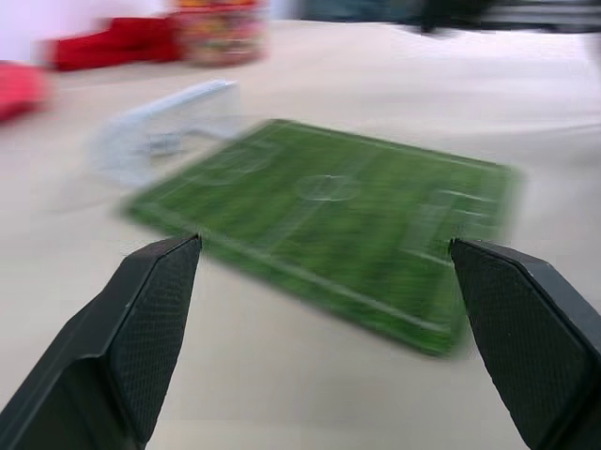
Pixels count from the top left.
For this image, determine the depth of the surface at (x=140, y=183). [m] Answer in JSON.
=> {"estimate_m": 0.291}
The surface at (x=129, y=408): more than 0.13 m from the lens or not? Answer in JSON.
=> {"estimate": false}
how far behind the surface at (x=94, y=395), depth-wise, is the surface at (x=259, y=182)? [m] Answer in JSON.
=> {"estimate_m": 0.225}
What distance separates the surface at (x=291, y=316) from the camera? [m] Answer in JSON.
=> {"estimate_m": 0.177}
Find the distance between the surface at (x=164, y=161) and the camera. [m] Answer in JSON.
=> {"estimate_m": 0.320}
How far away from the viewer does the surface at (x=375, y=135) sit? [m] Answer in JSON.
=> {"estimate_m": 0.345}
